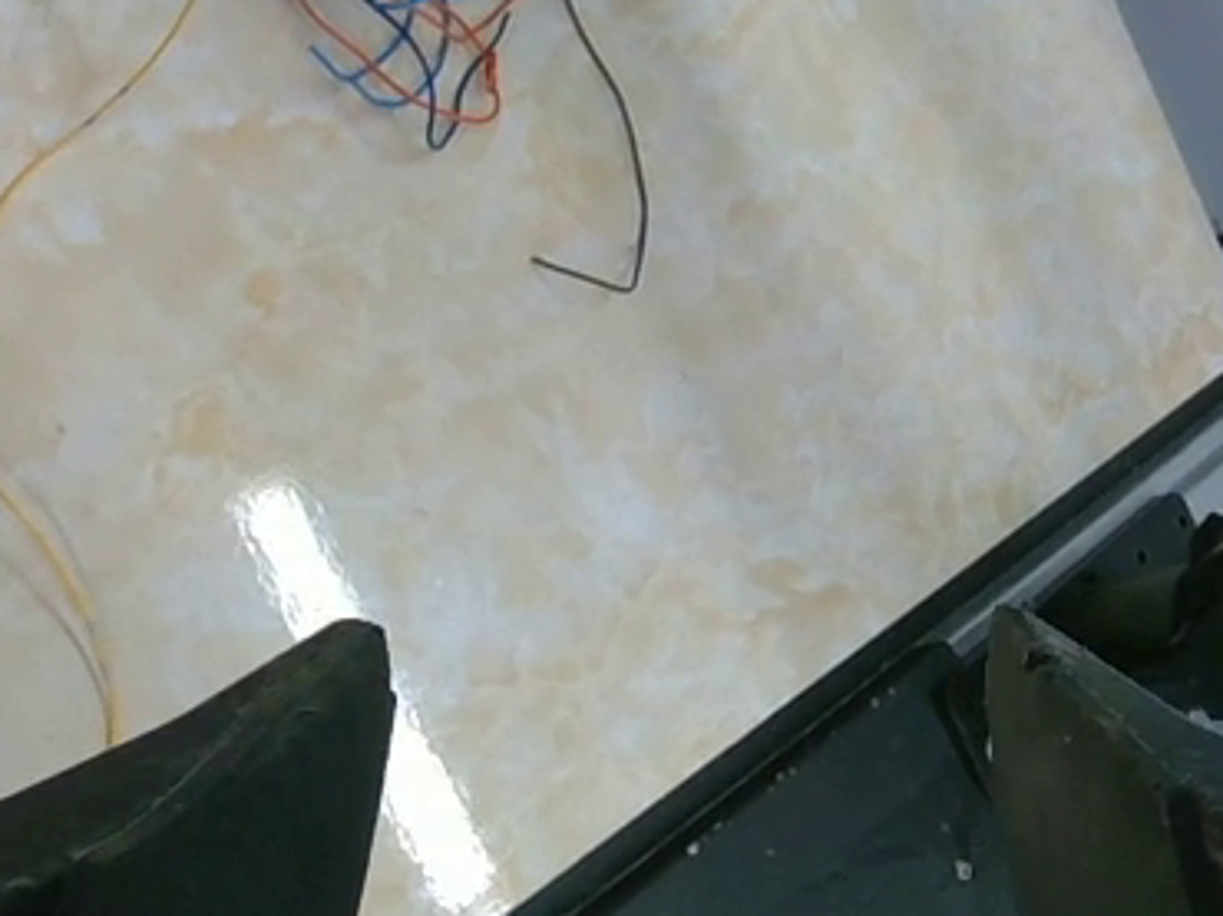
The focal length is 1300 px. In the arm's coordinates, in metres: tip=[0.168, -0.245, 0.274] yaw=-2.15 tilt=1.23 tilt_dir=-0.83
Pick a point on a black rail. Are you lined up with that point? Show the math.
Black rail: at (854, 841)
Spot straight below the gripper: (155, 762)
Gap right in the image ≈ 0.254 m
Gap up in the image ≈ -0.020 m
Image right, in the arm's axes = (cos(yaw), sin(yaw)) = (cos(-2.15), sin(-2.15)) = (-0.547, -0.837)
Image up, in the arm's axes = (-sin(yaw), cos(yaw)) = (0.837, -0.547)
Move = gap right × image right + gap up × image up = 0.254 × (-0.547, -0.837) + (-0.020) × (0.837, -0.547) = (-0.156, -0.202) m
New position = tip + move = (0.168, -0.245) + (-0.156, -0.202) = (0.012, -0.447) m
Length of the move = √((-0.156)² + (-0.202)²) = 0.255 m
Lined up (within 0.02 m)? 0.255 ≥ 0.02, so no
